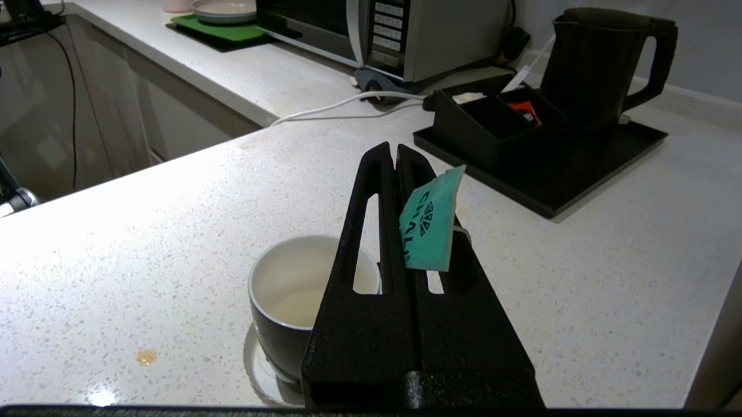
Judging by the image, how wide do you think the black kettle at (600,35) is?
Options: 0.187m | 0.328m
0.187m

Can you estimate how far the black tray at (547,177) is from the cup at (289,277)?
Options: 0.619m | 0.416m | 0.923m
0.416m

